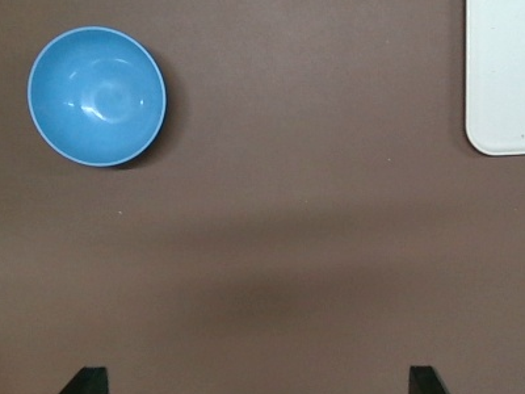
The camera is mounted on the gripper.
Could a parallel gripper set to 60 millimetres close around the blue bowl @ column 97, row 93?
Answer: no
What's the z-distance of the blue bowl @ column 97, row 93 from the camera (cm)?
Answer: 53.1
